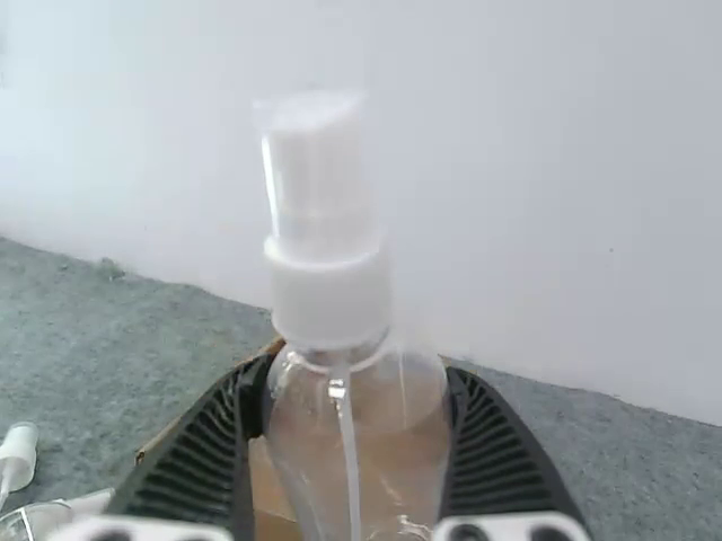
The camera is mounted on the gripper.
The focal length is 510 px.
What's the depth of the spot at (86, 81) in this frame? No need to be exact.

I'd say 50 cm.

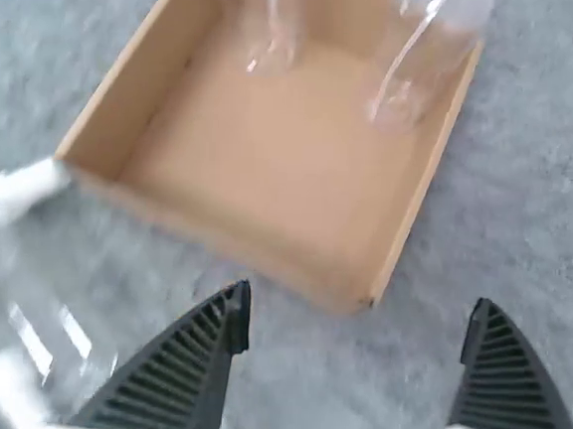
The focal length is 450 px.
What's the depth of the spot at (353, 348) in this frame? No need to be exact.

I'd say 24 cm.

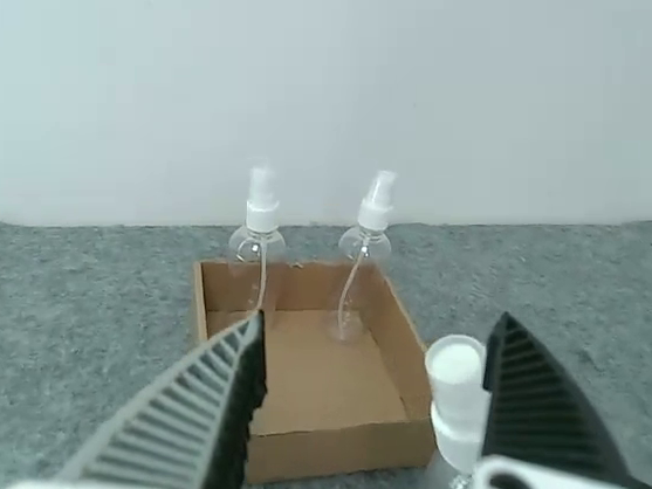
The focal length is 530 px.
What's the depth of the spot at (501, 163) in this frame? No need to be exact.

I'd say 69 cm.

